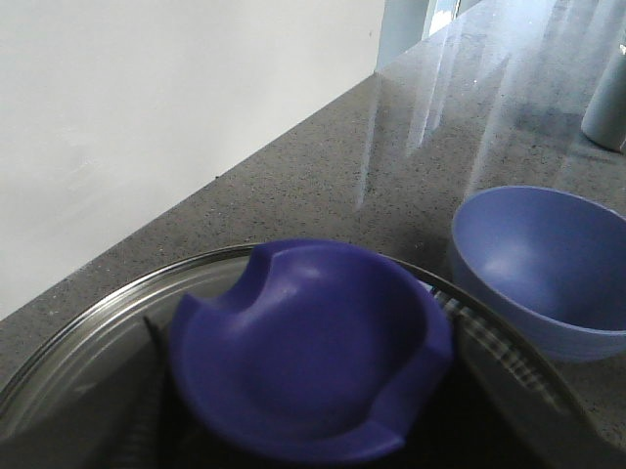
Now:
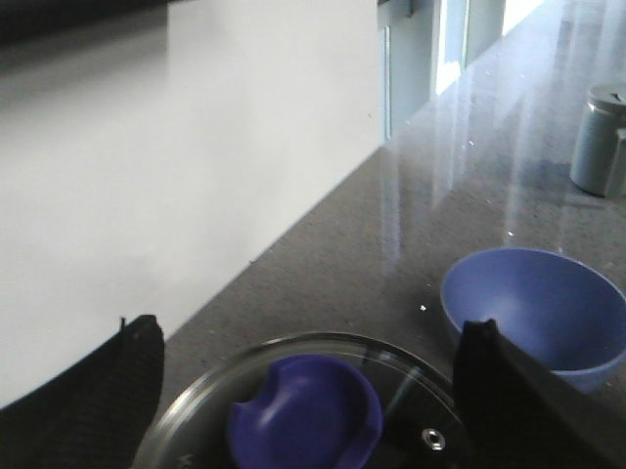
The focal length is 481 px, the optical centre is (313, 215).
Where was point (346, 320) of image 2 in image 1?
hidden
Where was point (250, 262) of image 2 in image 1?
[217, 178]
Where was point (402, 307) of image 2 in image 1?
[392, 244]
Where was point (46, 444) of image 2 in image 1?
on the gripper
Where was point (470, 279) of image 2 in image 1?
[478, 218]
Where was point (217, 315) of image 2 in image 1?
[171, 231]
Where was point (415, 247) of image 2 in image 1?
[409, 182]
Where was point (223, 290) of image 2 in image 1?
[181, 205]
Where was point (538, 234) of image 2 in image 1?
[545, 181]
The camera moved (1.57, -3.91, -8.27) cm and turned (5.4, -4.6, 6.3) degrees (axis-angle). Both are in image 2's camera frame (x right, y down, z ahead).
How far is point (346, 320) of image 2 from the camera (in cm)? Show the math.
Match in image 1: hidden, so can't triangulate
Estimated depth ≈ 48.6 cm
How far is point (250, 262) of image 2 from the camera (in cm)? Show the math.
Match in image 1: (217, 178)
Lens distortion: small
With the camera's turn undone = (217, 178) rotated by (-5.4, 4.6, -6.3) degrees = (256, 232)
Parallax in y = 232 - 262 = -30 px
Pixels from centre = 232 - 215 = 17 px
Depth = (focal length * move down - pixels from centre * move ahead) / parallax = (481 * (-3.91) - 17 * (-8.27)) / (-30) = (-1880.71 - (-140.59)) / (-30) = -1740.12 / (-30) = 58.0 cm
